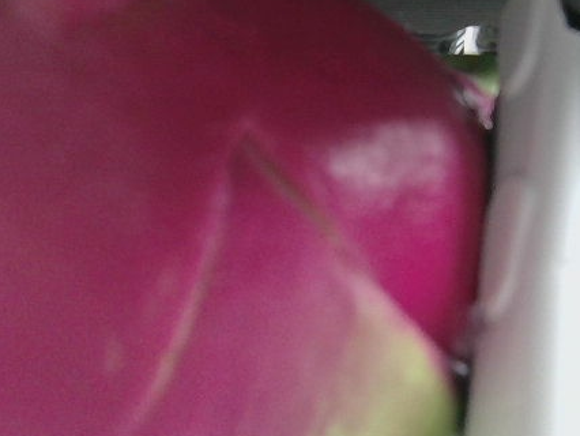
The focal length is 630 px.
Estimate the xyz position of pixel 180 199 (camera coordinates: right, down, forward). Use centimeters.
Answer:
(-1.2, -0.2, 7.1)

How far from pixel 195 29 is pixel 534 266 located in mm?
48

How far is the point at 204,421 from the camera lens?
0.074 m

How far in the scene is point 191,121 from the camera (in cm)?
7.2

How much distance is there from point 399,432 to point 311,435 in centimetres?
1.1

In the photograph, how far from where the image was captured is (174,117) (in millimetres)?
72

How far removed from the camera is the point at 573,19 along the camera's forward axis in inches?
2.76

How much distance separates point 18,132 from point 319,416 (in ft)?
0.153

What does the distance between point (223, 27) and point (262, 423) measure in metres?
0.046

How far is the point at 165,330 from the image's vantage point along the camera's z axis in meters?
0.072

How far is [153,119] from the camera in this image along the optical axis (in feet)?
0.238

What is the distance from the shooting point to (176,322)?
0.235 feet

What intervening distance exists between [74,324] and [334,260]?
3.0 centimetres

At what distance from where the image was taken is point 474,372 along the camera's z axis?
0.076 meters

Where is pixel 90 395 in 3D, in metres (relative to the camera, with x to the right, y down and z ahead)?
(-0.022, 0.020, 0.073)

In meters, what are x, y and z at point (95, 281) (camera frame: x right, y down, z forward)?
(-0.021, 0.007, 0.072)

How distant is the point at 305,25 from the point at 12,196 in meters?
0.039

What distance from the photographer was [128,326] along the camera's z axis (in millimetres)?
72
